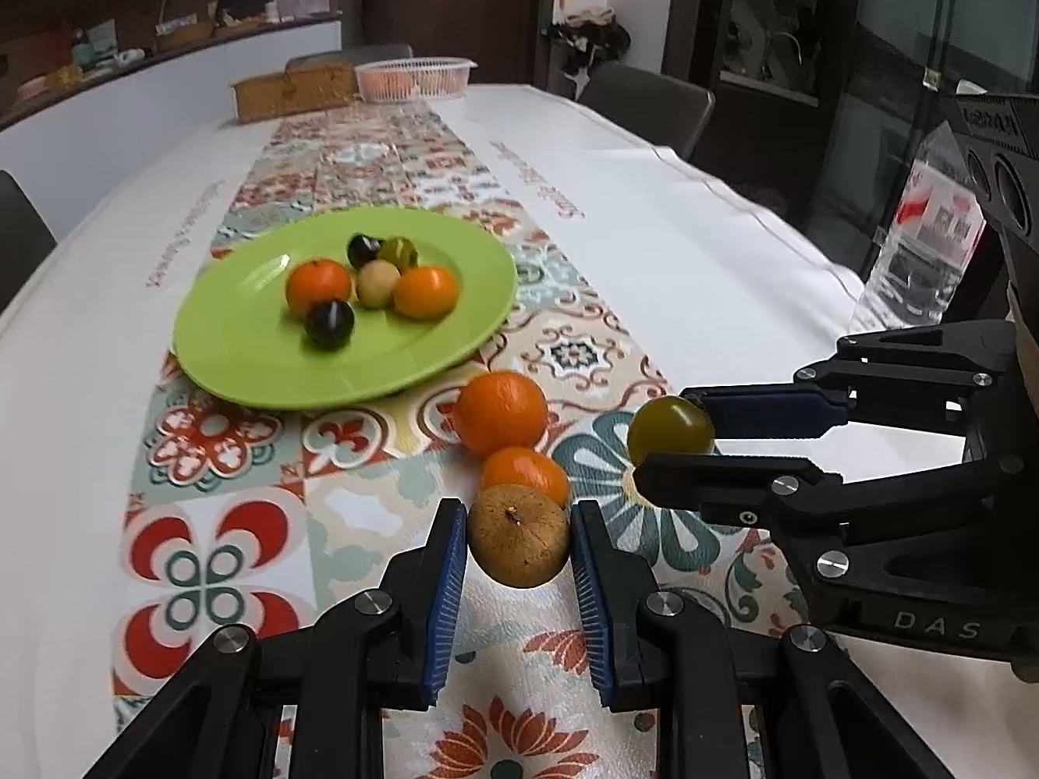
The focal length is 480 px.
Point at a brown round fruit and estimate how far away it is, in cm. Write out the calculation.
Pixel: (516, 529)
Edge pixels: (518, 485), (518, 588)
Size in pixels = 588 - 485 = 103 px
True size ≈ 2.7 cm
Distance = focal length × true size / size in pixels = 480 × 2.7 / 103 = 12.6 cm
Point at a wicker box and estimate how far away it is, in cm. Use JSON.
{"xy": [313, 89], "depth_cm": 77.9}
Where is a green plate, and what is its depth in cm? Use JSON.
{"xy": [239, 342], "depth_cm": 25.0}
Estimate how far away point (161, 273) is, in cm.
32.7
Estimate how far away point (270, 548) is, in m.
0.171
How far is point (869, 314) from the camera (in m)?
0.269
